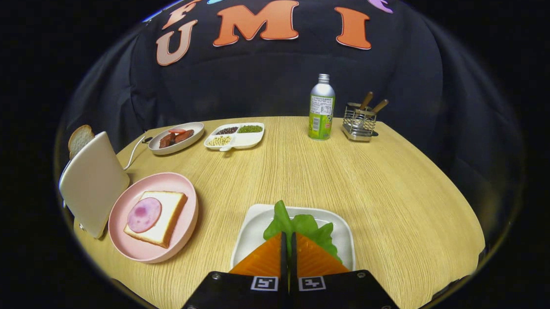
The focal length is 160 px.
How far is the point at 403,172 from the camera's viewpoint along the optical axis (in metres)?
0.293

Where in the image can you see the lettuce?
(305,227)

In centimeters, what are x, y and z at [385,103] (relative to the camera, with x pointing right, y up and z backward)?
(27.0, 15.8, -31.7)

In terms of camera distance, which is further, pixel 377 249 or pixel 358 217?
pixel 358 217

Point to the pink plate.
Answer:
(133, 248)

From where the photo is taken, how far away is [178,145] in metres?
0.407

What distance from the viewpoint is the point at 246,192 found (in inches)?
10.84

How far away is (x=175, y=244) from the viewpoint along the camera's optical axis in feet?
0.451

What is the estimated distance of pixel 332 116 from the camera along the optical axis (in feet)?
1.339

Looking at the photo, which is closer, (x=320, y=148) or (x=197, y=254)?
(x=197, y=254)

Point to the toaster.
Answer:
(93, 182)

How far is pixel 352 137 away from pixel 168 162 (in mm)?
532

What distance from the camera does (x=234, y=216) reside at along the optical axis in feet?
0.734

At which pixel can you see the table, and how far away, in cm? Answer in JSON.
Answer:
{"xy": [388, 182], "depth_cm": 27.3}

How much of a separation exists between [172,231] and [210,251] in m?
0.068

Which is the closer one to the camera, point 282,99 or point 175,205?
point 175,205

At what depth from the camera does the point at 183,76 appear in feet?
2.153

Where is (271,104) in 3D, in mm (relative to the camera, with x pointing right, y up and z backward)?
(-18, 260, -701)

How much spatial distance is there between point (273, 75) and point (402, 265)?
781 mm

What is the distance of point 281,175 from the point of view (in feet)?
1.045

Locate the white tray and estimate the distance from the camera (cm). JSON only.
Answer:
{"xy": [258, 221], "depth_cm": 20.8}

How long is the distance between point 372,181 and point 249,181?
250 millimetres
